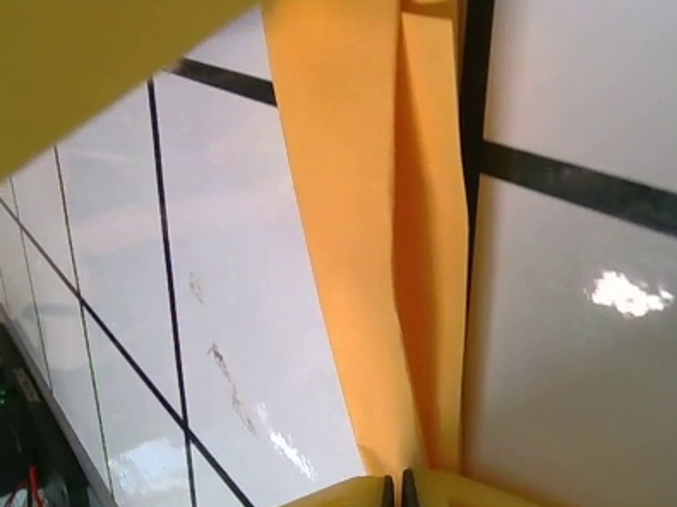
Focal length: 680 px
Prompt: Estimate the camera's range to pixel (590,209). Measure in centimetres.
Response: roughly 6.5 centimetres

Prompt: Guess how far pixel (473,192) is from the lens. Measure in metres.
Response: roughly 0.078 metres

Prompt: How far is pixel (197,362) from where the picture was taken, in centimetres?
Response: roughly 17.1 centimetres

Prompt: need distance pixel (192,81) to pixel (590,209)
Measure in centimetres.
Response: roughly 9.3 centimetres

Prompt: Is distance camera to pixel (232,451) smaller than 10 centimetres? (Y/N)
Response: N

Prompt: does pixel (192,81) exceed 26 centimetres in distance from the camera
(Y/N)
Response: N

